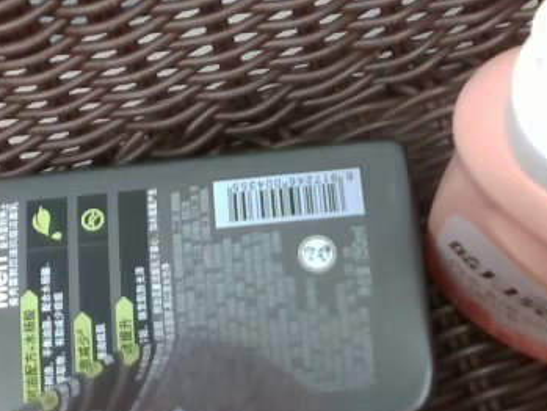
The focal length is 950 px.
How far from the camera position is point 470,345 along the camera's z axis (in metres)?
0.23

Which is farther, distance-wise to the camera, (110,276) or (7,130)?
(7,130)

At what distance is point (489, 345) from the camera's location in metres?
0.23

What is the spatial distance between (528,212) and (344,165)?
0.209 ft

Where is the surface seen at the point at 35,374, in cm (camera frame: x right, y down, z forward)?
(-5.0, 3.5, 19.8)

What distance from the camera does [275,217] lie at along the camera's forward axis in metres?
0.20

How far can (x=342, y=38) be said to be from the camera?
0.24 metres

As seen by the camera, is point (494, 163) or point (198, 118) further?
point (198, 118)

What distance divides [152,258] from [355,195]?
46 mm

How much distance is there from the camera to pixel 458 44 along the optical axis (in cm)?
25.4

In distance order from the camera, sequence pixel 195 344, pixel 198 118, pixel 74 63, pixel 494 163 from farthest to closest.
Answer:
1. pixel 198 118
2. pixel 74 63
3. pixel 195 344
4. pixel 494 163

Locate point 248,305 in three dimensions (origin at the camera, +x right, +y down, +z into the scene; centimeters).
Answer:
(-0.5, 2.1, 19.9)

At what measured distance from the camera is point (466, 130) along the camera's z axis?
0.15 metres

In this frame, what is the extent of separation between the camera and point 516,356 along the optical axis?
23.1 centimetres

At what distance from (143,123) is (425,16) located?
0.252 ft

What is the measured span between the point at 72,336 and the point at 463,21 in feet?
0.42

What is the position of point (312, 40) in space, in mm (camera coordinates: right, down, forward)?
(10, -41, 237)

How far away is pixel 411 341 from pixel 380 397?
0.044 ft

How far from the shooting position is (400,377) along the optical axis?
0.19 m

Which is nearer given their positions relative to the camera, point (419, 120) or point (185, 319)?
point (185, 319)

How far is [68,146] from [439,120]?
97 millimetres

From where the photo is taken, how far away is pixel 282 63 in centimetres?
24.1

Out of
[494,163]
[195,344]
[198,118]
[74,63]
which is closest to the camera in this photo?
[494,163]
